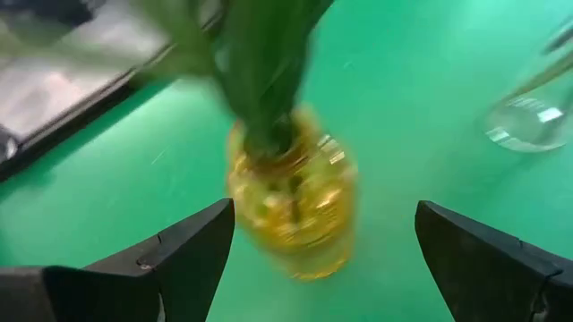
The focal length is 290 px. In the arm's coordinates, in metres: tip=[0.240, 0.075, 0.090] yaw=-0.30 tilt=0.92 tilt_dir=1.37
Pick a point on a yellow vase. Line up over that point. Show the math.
Yellow vase: pixel (291, 201)
Spot straight below the gripper: (319, 239)
Gap right in the picture ≈ -0.011 m
Gap up in the picture ≈ 0.012 m
Picture right, in the arm's axes = (cos(yaw), sin(yaw)) = (cos(-0.30), sin(-0.30)) = (0.955, -0.296)
Picture up, in the arm's axes = (-sin(yaw), cos(yaw)) = (0.296, 0.955)
Move = gap right * picture right + gap up * picture up = -0.011 * (0.955, -0.296) + 0.012 * (0.296, 0.955) = (-0.007, 0.015) m
Goal = tip + move = (0.240, 0.075) + (-0.007, 0.015) = (0.233, 0.090) m
Distance to move = sqrt((-0.007)^2 + 0.015^2) = 0.017 m
Lined up to begin with (within 0.02 m)? 0.017 < 0.02, so yes
